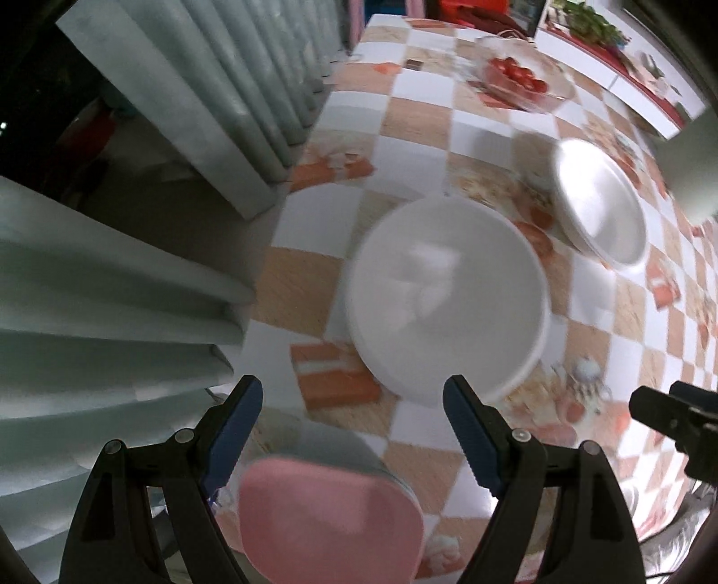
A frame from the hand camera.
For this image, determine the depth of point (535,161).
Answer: 250 mm.
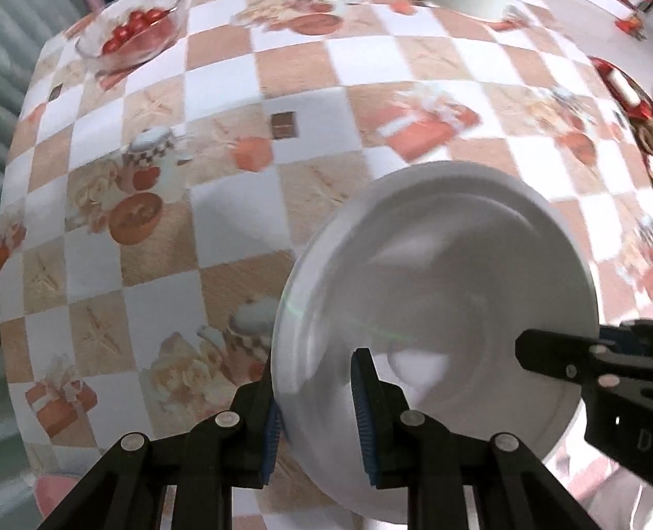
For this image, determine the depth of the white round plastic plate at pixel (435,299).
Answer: 153 mm.
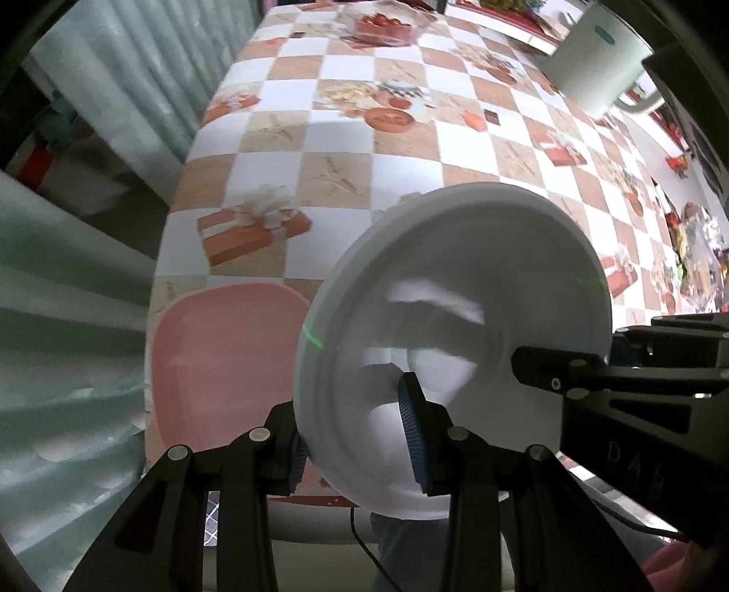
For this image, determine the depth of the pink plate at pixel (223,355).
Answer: 196 mm.
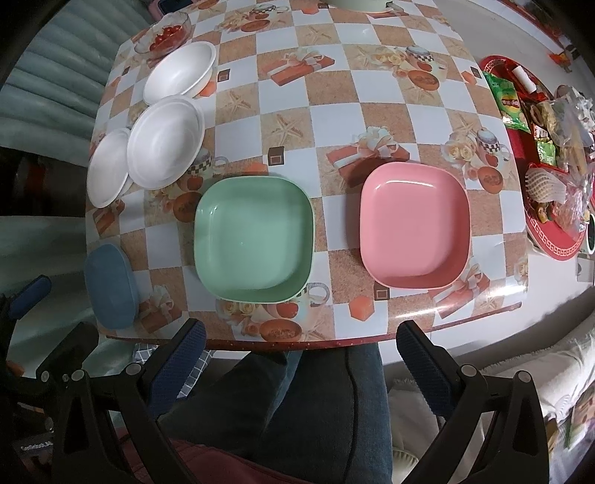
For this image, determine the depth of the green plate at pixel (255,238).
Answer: 288 mm.
